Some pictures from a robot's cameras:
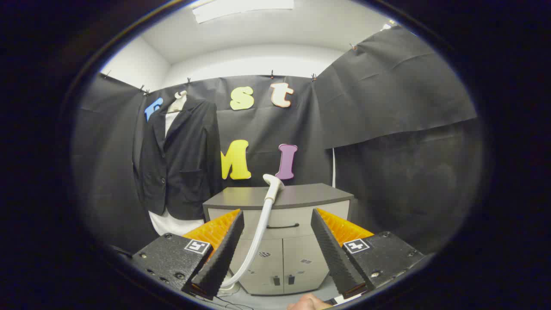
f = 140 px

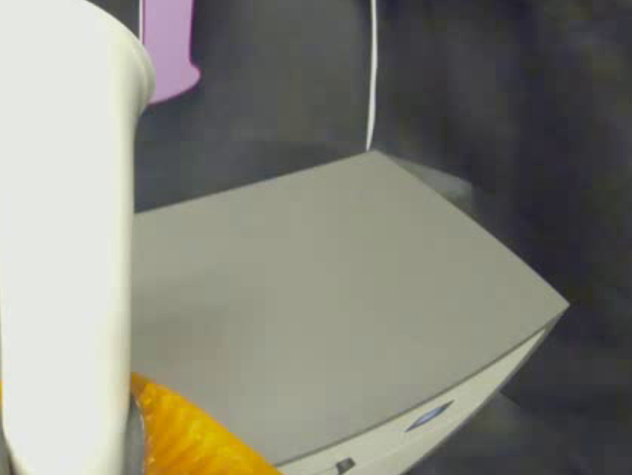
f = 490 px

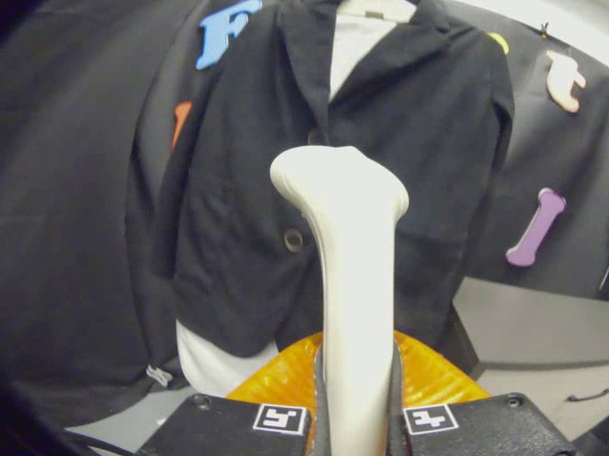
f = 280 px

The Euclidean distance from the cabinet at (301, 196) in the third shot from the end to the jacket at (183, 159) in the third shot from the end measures fifty-two centimetres.
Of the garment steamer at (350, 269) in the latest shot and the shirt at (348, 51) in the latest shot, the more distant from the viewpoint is the shirt.
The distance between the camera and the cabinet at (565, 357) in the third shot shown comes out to twenty centimetres.
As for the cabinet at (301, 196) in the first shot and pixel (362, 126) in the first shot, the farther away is pixel (362, 126) in the first shot.
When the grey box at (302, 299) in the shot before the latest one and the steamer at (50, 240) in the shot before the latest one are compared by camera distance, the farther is the grey box.
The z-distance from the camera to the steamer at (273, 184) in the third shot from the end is fifty-five centimetres.
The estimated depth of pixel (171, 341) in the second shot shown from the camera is thirty-five centimetres.
